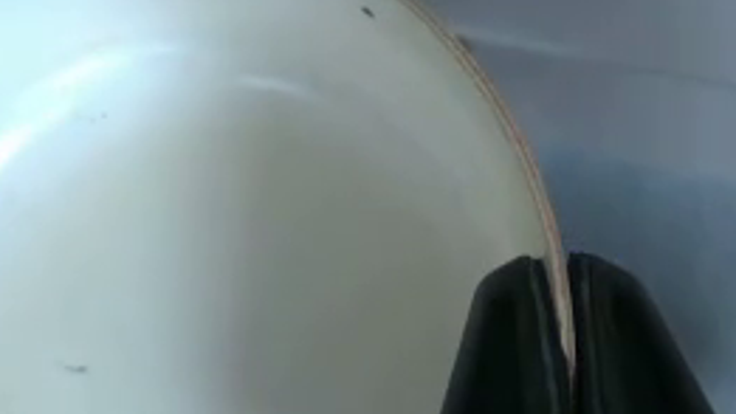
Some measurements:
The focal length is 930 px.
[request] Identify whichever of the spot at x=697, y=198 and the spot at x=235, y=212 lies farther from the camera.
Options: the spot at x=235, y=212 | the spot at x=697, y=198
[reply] the spot at x=697, y=198
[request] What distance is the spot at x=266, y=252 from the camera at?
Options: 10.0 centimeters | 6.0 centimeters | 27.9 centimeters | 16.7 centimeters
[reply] 16.7 centimeters
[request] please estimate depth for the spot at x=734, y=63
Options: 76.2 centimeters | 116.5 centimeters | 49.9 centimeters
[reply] 49.9 centimeters
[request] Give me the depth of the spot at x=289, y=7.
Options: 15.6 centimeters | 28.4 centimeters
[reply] 15.6 centimeters
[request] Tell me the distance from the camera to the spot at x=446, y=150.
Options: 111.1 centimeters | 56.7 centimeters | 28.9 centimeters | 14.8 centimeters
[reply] 14.8 centimeters
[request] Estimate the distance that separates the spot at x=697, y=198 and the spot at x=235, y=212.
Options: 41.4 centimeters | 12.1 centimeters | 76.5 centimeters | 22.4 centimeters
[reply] 76.5 centimeters
